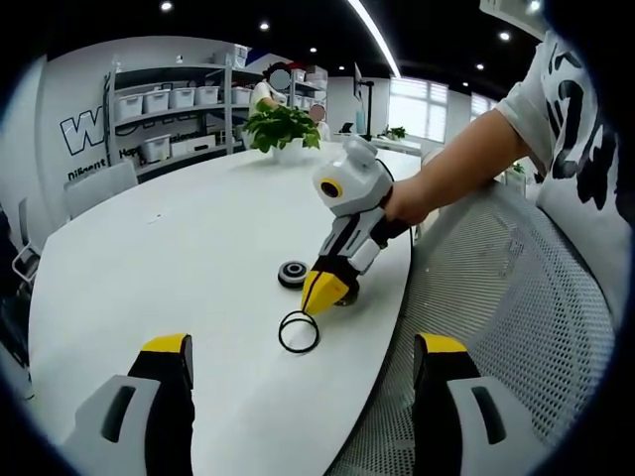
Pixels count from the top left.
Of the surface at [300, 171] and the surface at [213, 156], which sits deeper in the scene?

The surface at [213, 156].

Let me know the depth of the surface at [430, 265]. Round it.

30 centimeters.

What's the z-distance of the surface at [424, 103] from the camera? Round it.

390 centimeters.

